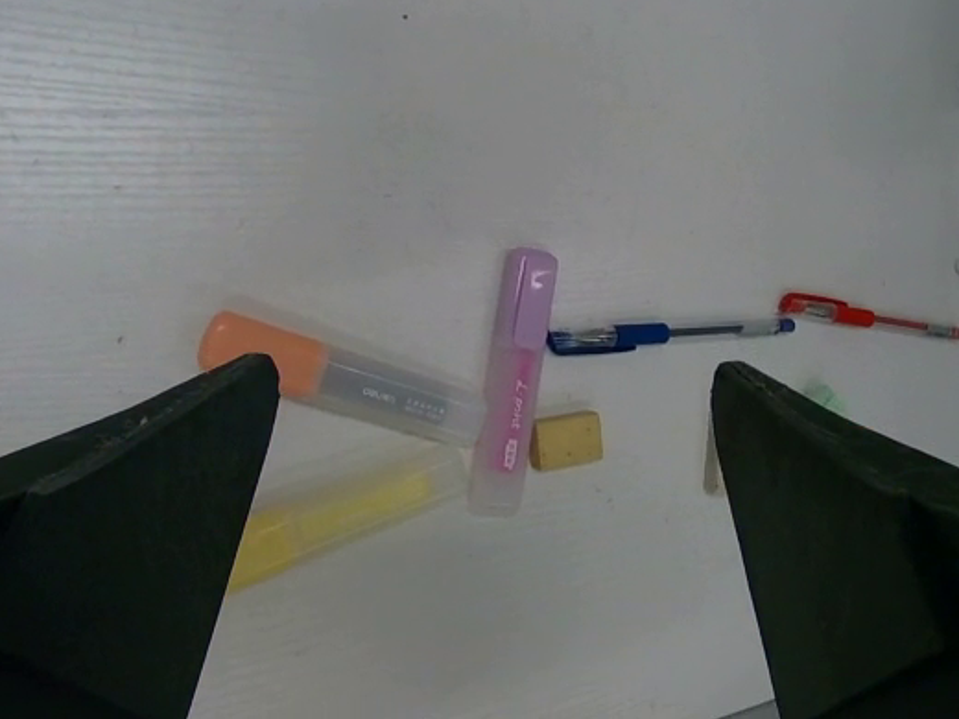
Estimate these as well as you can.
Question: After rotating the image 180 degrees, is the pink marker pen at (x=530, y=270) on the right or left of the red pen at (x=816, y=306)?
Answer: right

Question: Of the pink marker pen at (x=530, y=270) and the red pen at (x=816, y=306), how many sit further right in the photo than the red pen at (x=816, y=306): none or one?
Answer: none

